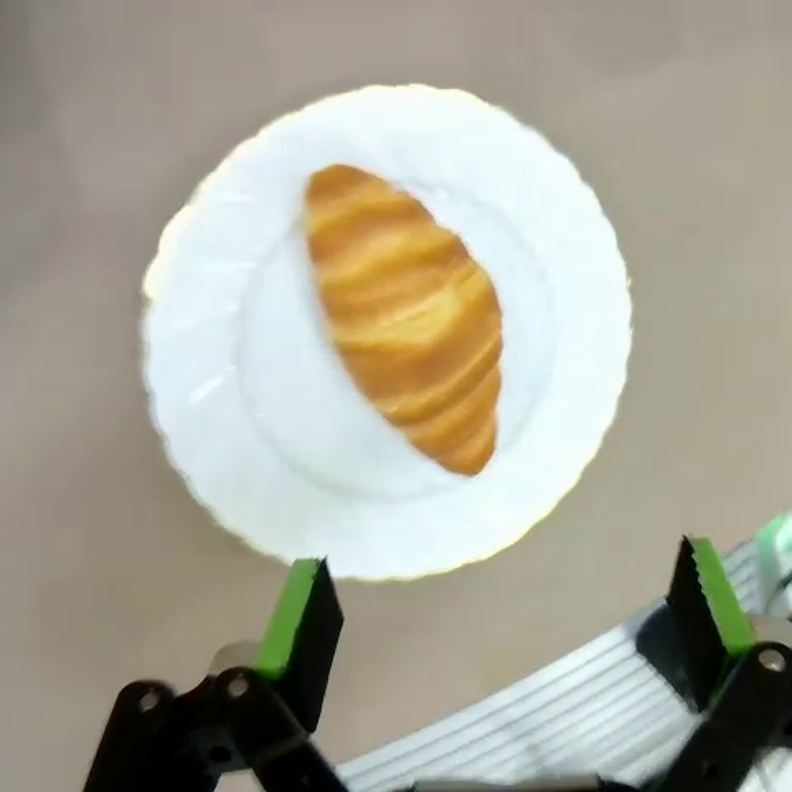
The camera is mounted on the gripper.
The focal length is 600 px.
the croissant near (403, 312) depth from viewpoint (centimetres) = 22.1
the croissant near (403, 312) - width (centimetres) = 6.7
